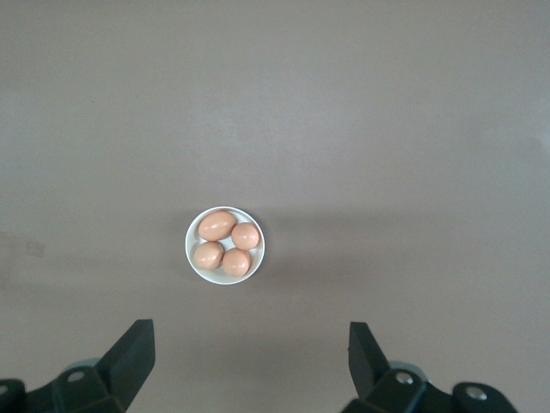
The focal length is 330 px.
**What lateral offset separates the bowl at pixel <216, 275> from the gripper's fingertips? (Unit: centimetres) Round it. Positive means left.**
8

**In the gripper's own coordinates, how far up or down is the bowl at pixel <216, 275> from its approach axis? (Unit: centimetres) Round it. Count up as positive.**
-8

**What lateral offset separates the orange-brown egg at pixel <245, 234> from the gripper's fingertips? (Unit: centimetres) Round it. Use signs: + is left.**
3

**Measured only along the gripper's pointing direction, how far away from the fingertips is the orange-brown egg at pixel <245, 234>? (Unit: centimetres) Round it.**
33

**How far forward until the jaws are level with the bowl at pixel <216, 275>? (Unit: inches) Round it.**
13

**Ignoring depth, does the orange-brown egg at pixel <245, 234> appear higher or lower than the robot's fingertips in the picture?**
higher

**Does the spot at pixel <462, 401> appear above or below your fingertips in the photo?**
below

